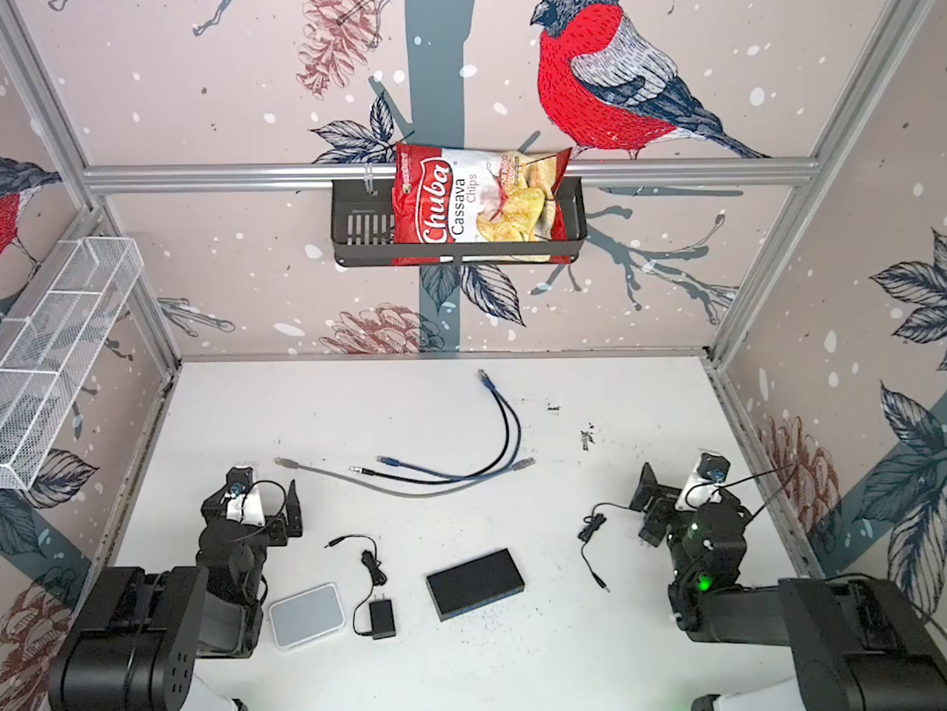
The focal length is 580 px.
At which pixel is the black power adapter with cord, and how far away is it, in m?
(381, 609), 0.866 m
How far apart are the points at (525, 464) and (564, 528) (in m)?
0.145
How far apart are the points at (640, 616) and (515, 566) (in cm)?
20.2
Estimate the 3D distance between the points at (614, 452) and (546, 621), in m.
0.368
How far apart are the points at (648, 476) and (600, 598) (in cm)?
21.3
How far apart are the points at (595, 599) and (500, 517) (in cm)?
19.5
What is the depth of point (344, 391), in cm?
119.6
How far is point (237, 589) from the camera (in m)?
0.710
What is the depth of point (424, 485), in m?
1.025
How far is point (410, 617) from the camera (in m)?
0.883
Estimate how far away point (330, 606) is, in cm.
86.9
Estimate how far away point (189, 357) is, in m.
1.282
